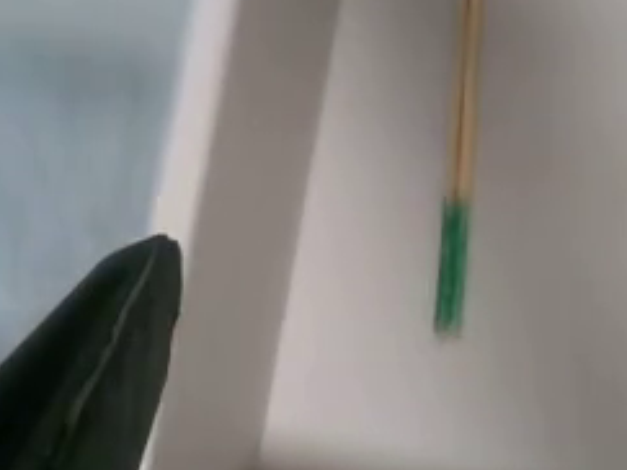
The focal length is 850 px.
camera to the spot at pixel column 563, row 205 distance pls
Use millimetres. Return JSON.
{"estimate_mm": 441}

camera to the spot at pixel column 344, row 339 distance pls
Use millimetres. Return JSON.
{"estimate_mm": 464}

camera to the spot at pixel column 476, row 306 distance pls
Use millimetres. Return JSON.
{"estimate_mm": 447}

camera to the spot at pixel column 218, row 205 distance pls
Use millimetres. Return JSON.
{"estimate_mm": 363}

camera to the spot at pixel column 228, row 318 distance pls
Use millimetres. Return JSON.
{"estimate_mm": 393}

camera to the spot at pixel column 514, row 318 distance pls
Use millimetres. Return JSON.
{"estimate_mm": 441}

